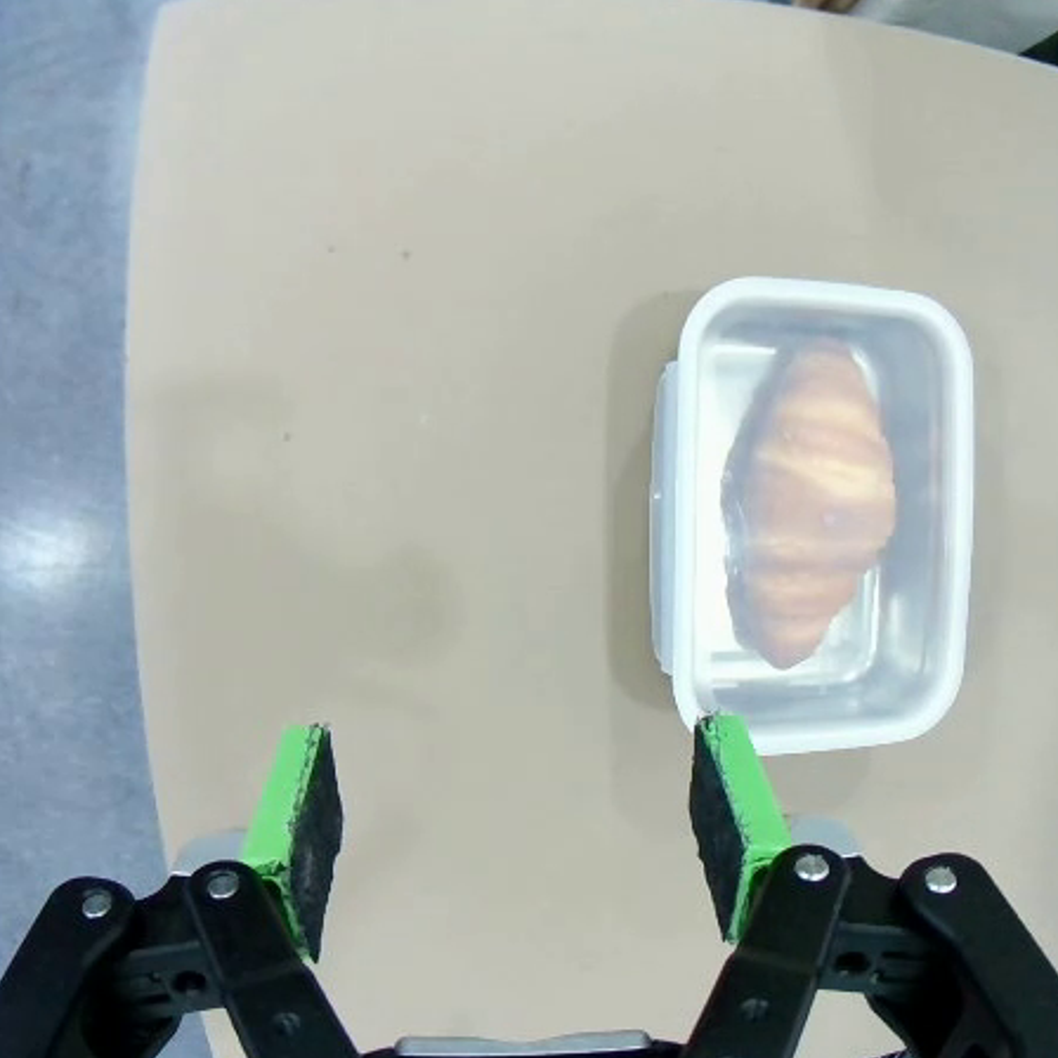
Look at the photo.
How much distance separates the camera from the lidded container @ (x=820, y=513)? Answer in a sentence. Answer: It's about 38.2 cm away.
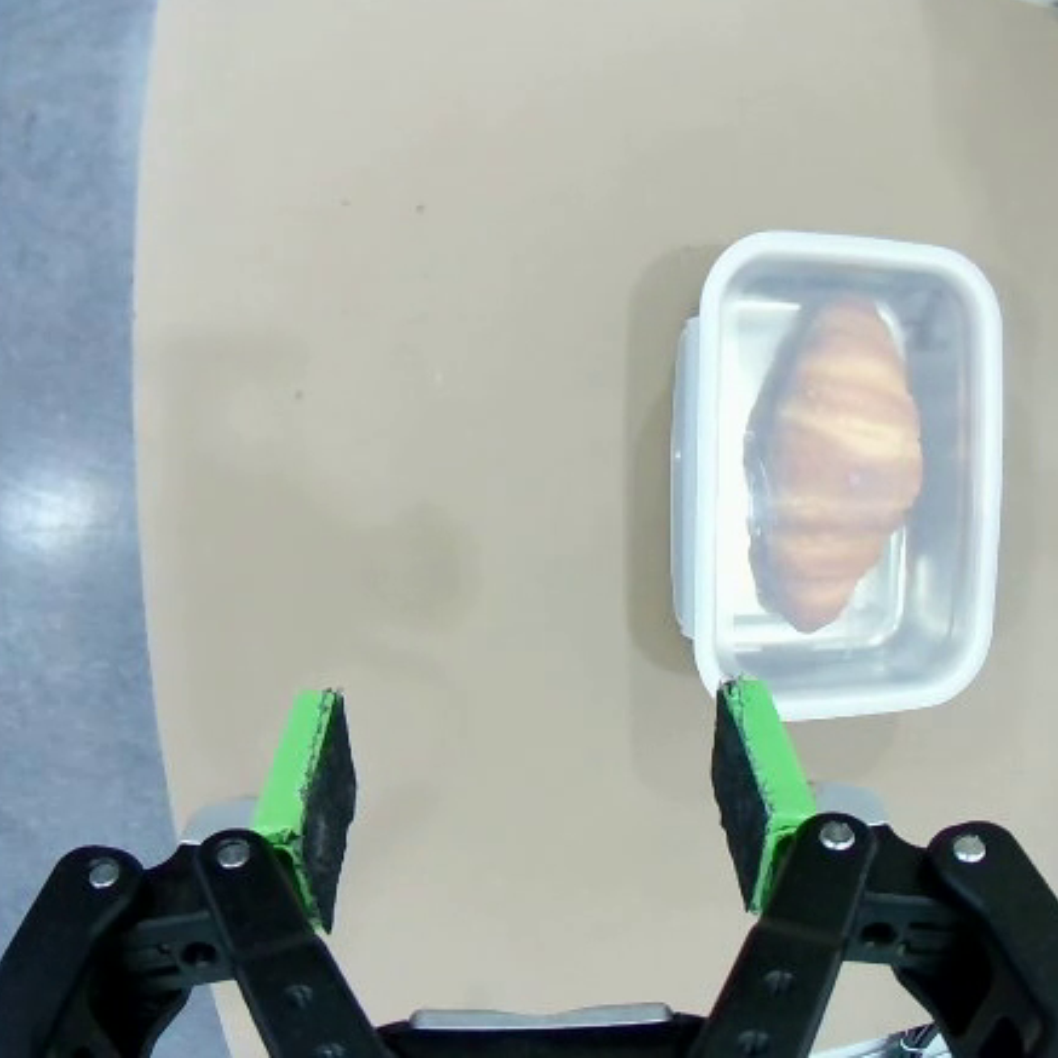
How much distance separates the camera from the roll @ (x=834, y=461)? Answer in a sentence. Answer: It's about 38.3 cm away.
